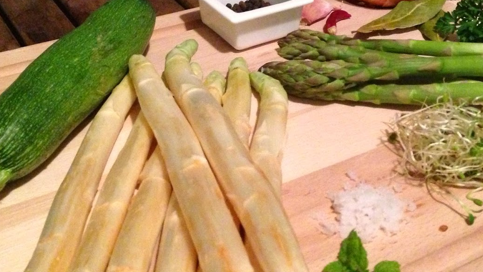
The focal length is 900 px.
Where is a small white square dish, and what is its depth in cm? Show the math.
Position in the image: (253, 18)
Edge pixels: (199, 3), (311, 2)
Size in the image = sqrt((311 - 199)^2 + (3 - 2)^2) = 112 px
Real size: about 7.7 cm
Depth = focal length * real size / size in the image = 900 * 7.7 / 112 = 61.9 cm
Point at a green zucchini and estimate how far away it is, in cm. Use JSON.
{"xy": [52, 98], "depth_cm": 52.3}
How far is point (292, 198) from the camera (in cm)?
50.9
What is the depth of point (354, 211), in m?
0.494
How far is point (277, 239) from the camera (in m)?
0.440
